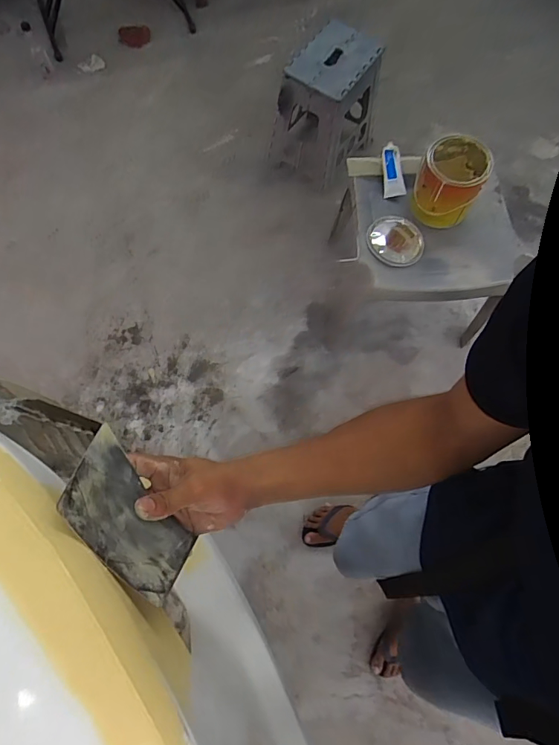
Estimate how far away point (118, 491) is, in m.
0.360
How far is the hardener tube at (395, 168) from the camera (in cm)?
118.1
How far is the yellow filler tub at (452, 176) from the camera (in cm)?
111.3
